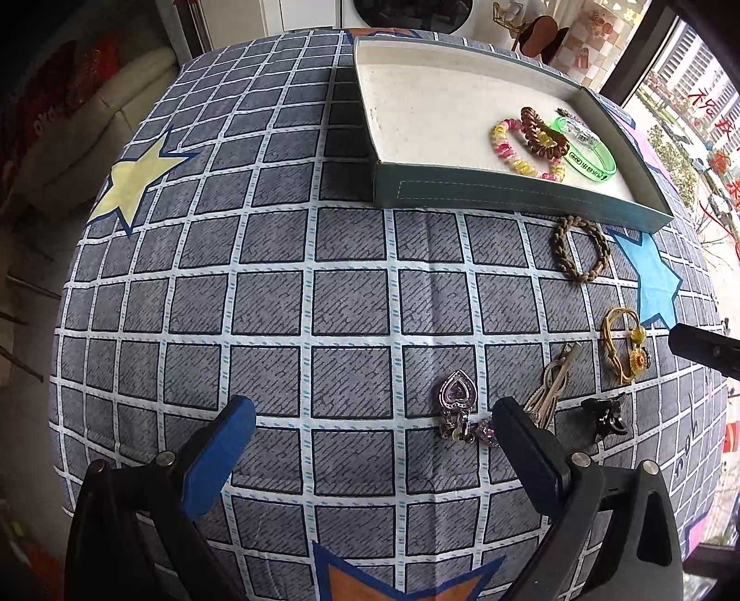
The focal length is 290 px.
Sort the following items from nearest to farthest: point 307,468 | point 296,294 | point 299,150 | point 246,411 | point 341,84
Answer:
point 246,411
point 307,468
point 296,294
point 299,150
point 341,84

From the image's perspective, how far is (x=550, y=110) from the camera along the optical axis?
0.672 ft

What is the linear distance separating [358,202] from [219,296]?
94 millimetres

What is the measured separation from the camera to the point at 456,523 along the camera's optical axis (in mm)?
111

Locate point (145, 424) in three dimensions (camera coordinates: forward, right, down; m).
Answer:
(0.115, -0.129, 0.062)

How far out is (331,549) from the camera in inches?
4.16

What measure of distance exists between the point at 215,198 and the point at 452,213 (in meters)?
0.15

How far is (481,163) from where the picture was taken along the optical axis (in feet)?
0.55

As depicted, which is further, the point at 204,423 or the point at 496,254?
the point at 496,254

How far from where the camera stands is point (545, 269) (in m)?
0.15

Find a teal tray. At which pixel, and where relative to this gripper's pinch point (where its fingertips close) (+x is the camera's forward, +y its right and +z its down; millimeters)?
[518,196], offset (13, 87, -106)

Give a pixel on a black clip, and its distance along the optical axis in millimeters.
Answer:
[604,413], 117 millimeters

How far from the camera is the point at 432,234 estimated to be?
0.15 metres

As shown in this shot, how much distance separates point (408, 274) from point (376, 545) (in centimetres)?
14.0

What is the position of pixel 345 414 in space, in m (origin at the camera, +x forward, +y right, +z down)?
(0.125, -0.013, 0.045)

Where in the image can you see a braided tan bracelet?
(581,249)

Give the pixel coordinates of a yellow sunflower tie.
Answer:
[625, 344]

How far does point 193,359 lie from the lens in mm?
128

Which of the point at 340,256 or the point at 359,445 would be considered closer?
the point at 359,445

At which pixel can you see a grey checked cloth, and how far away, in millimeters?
(278, 300), 139 millimeters

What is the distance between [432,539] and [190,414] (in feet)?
0.46

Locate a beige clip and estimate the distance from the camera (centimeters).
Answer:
[555,383], 13.0 centimeters

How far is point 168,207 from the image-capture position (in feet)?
0.50
